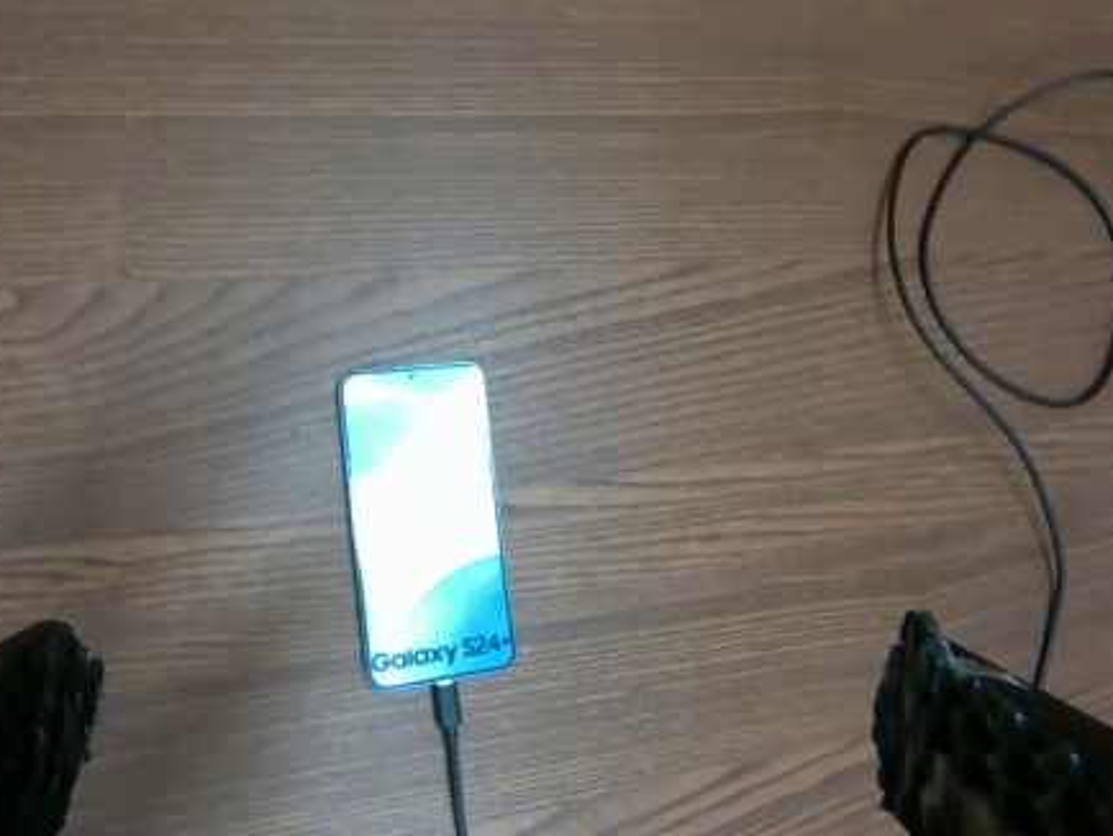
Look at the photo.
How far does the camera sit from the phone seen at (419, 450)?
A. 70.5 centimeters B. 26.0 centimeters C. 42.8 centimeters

C. 42.8 centimeters

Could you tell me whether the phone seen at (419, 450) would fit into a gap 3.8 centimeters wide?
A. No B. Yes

A. No

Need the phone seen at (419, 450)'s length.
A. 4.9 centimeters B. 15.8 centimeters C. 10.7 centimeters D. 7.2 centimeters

B. 15.8 centimeters

